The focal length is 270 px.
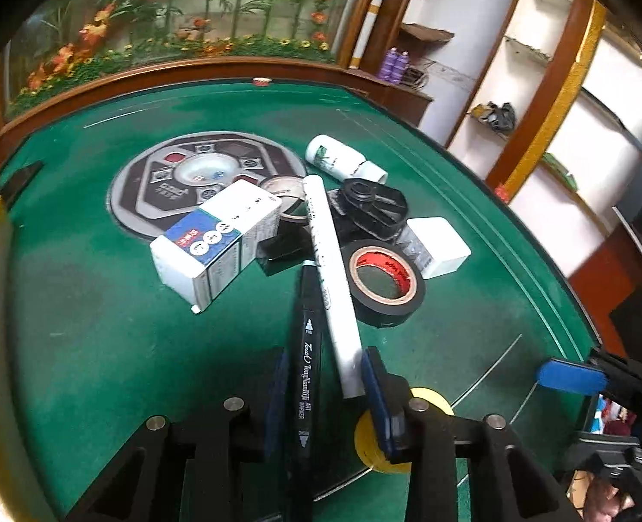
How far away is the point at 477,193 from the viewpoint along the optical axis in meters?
0.363

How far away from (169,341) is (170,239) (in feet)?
0.176

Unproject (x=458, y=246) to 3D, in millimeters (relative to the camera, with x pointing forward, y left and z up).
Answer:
(195, -112, 14)

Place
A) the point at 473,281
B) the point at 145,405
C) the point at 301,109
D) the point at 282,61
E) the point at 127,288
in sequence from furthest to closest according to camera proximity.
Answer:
1. the point at 282,61
2. the point at 301,109
3. the point at 473,281
4. the point at 127,288
5. the point at 145,405

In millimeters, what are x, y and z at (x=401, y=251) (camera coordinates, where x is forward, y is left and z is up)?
(182, -57, 7)

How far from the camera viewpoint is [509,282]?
0.759 ft

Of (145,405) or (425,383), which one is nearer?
(145,405)

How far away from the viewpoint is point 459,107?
3.858 ft

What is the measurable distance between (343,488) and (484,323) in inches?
6.48

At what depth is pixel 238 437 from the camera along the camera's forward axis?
0.060 m

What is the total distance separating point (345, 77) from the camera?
3.737 ft

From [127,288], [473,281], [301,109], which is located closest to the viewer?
[127,288]

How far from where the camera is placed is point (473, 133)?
3.549 ft

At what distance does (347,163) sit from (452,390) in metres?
0.207

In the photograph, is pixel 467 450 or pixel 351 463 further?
pixel 351 463

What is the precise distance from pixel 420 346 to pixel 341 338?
0.207ft

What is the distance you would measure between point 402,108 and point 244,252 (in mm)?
1551

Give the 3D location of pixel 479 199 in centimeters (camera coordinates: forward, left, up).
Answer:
(34.7, -24.2, 9.9)

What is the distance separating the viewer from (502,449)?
0.046 m

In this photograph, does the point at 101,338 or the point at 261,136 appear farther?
the point at 261,136

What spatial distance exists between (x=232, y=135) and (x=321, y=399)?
292 millimetres

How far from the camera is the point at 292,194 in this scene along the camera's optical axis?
19.9 cm

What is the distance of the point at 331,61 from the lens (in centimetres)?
109.2
